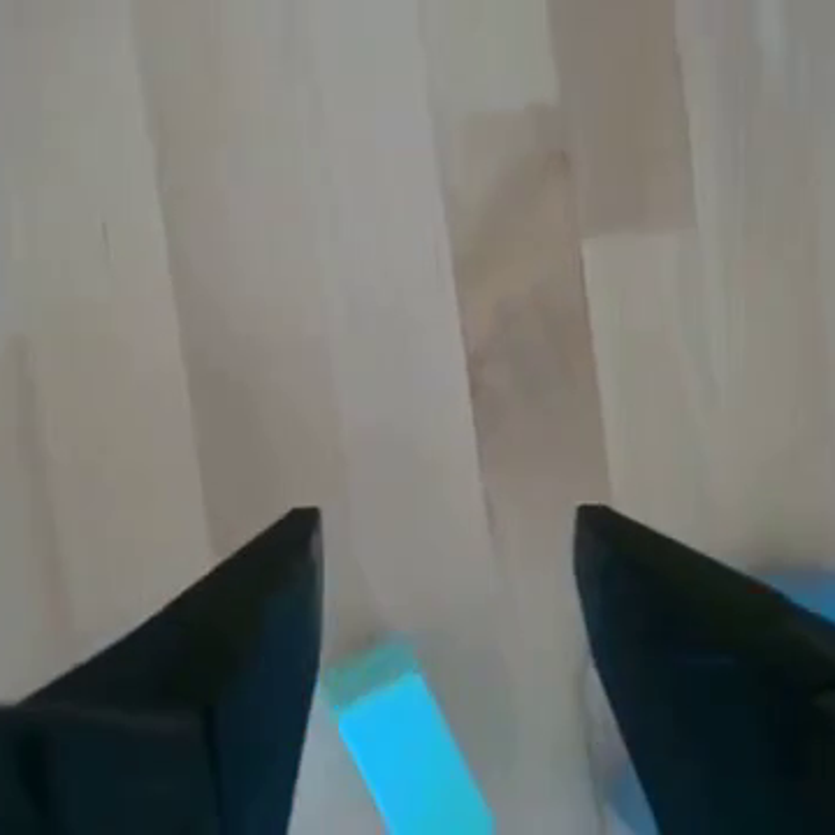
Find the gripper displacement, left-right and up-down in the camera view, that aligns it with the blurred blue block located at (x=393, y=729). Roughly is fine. Move 0 cm left and 11 cm down.
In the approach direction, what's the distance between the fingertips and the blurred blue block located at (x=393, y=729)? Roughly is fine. Roughly 8 cm.
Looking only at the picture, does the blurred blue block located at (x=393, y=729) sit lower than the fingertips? Yes.
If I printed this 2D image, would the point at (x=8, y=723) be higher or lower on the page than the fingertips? The point at (x=8, y=723) is lower in the 2D image.
